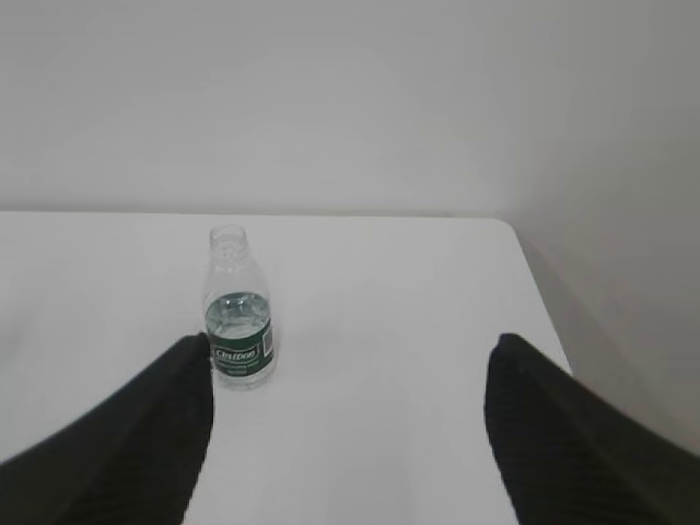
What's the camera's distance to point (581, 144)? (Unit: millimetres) 690
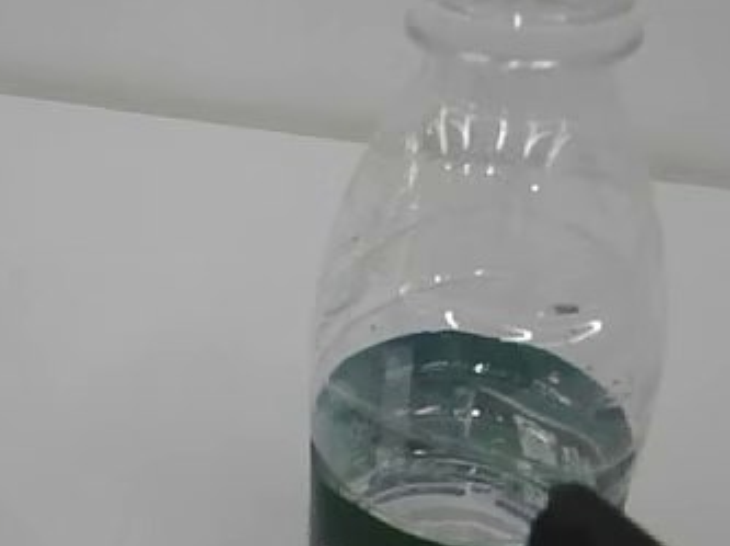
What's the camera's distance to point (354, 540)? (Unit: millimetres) 184
